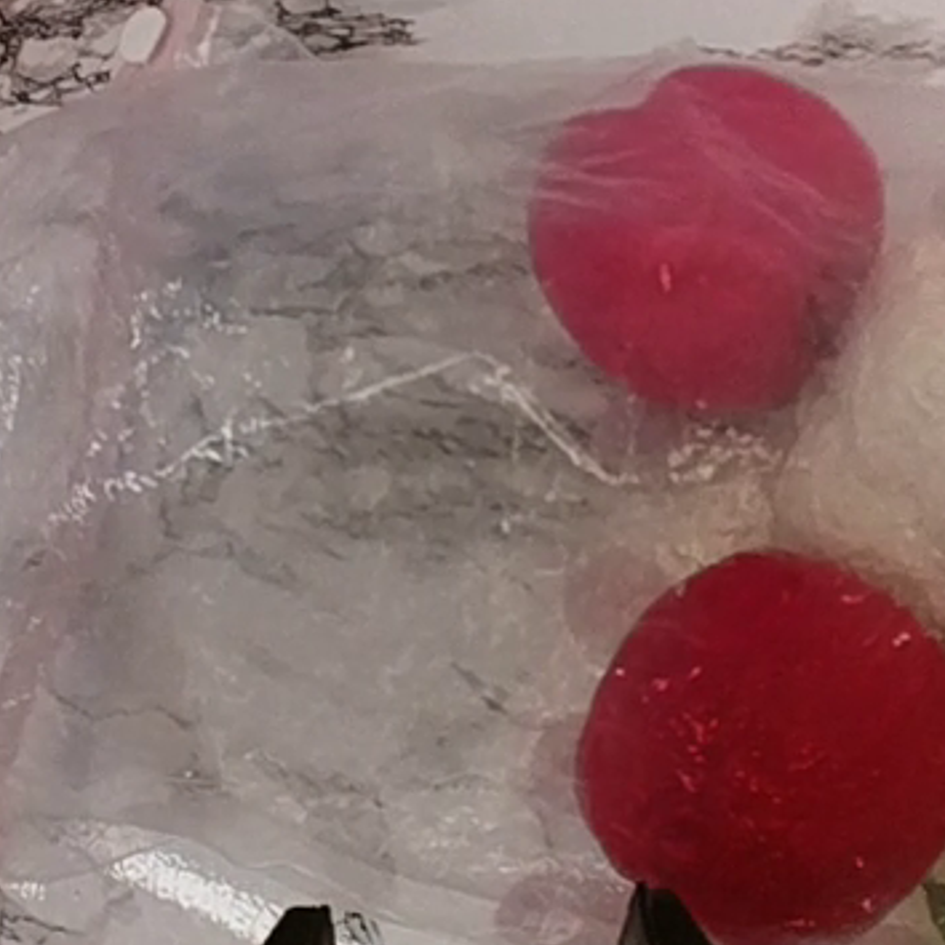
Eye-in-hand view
Which half of the frame is the worse place to drop a tool that must not touch the large red fruit @ <778, 748>, right or left?
=> right
In the camera's view, which direction should the gripper travel to reach the large red fruit @ <778, 748>, left or right?
=> right
